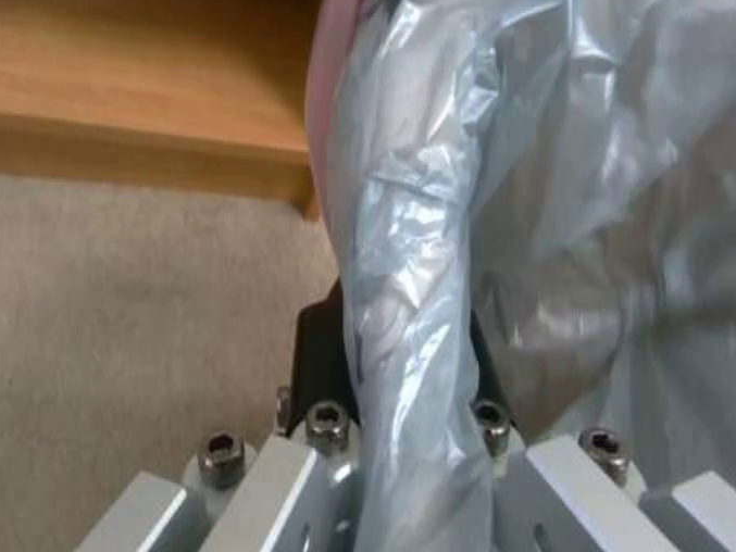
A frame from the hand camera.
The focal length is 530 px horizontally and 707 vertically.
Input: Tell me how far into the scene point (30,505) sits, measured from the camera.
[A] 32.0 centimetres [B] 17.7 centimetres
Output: A
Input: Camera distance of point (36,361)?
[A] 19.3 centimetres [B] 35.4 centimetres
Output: B
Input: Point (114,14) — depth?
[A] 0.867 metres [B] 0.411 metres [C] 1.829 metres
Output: B
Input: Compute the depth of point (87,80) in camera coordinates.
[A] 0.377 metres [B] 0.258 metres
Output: A
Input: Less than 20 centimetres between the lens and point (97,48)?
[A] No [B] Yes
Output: A
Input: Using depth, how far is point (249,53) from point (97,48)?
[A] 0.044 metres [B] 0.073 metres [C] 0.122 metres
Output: C
